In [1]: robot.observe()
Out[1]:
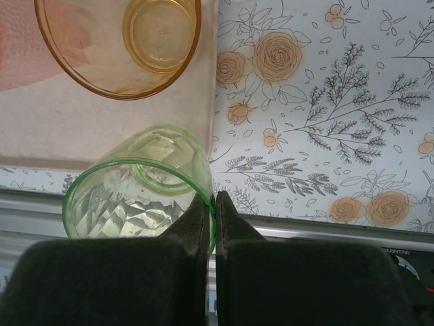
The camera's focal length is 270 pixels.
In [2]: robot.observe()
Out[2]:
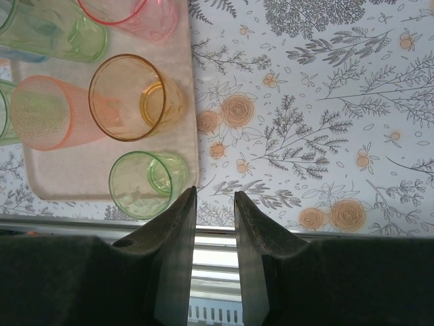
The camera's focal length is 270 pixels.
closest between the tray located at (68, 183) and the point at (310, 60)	The point at (310, 60).
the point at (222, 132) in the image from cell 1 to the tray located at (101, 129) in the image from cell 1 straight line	11.1 centimeters.
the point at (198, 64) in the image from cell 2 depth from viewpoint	33.1 centimeters.
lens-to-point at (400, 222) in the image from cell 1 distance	26.3 centimeters.
